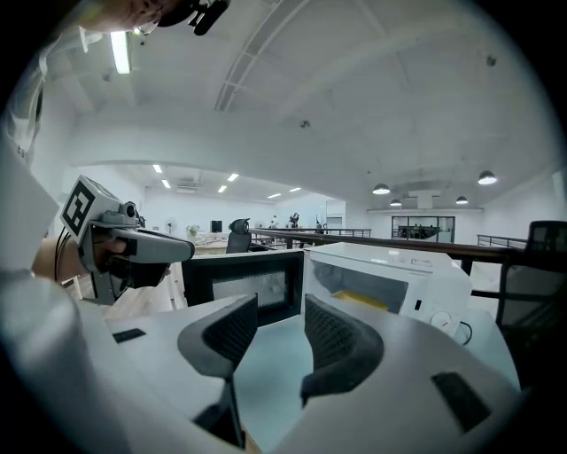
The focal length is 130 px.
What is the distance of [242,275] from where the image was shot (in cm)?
33.9

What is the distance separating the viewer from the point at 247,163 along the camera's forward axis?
8.155 ft

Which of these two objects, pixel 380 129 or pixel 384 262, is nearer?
pixel 384 262

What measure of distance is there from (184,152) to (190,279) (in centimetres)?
254.5

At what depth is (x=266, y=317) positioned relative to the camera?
0.381 m

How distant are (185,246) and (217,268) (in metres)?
0.172

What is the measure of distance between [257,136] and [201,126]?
1.110m

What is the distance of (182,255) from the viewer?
0.493 ft

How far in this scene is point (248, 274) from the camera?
347 mm

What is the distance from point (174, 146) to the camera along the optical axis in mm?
1700

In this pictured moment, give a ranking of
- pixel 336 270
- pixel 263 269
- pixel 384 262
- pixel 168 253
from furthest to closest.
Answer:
pixel 336 270 > pixel 263 269 > pixel 384 262 > pixel 168 253

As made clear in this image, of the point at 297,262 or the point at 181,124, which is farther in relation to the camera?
the point at 181,124

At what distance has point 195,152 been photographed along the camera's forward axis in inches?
75.36

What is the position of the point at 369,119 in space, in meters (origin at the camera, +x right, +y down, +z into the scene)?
(1.924, -2.372, 2.118)

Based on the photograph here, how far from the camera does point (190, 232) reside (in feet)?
6.329

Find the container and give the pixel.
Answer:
[364,299]

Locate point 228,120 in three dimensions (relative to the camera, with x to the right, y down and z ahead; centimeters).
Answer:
(-103.0, -207.0, 205.5)

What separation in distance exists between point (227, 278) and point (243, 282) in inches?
1.80
